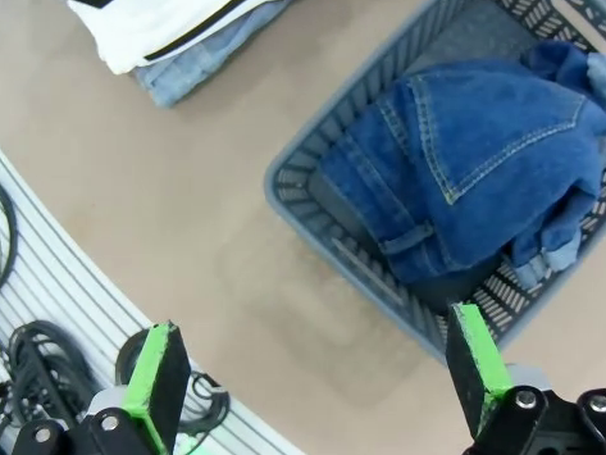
Report the depth difference of the spot at [86, 342] with respect to the spot at [100, 69]. Give it in metres.
0.19
I want to know how far the spot at [598, 224] is from the camera. Give it in metres.
0.31
What depth would a depth sensor at the camera report for the spot at [260, 127], in metres?
0.47
what depth is the spot at [83, 77] at
Give it in metres.
0.49
Could you check which is nearer to the camera, the spot at [452, 290] or the spot at [258, 424]?
spot at [452, 290]
how far is it the spot at [452, 290] to the spot at [86, 342]
Give it in metres.
0.56
